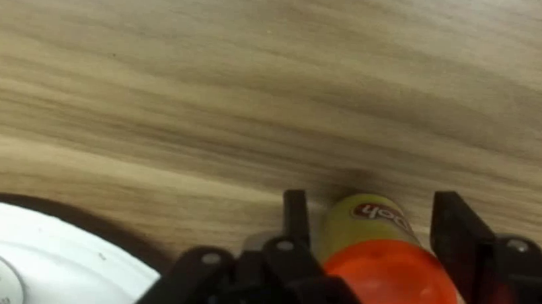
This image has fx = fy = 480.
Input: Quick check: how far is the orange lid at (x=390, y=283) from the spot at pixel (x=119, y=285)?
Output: 11.2 centimeters
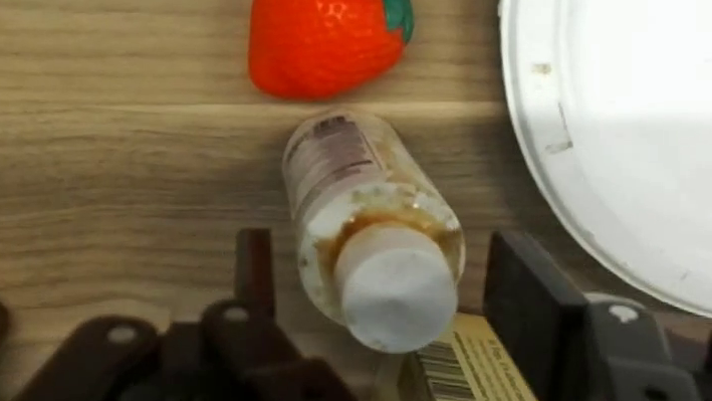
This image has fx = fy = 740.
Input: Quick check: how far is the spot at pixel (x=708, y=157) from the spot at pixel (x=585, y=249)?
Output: 5.0 centimeters
